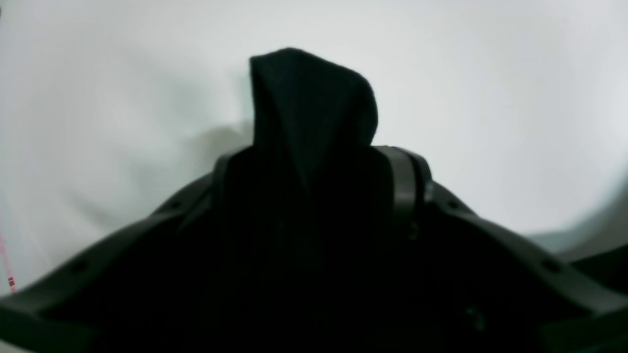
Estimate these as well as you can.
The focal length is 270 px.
Query: Is it the surface at column 184, row 50 or the surface at column 37, row 182 that's closer to the camera?
Result: the surface at column 184, row 50
Query: Less than 7 centimeters between the lens and the surface at column 479, row 48? Return a boolean.
Result: false
Query: For the surface at column 84, row 98 and the surface at column 257, row 14, whose distance to the camera is larger?
Result: the surface at column 84, row 98
Query: How far is the surface at column 32, row 41 from me, looking through this camera in cm?
Result: 19.8 centimeters
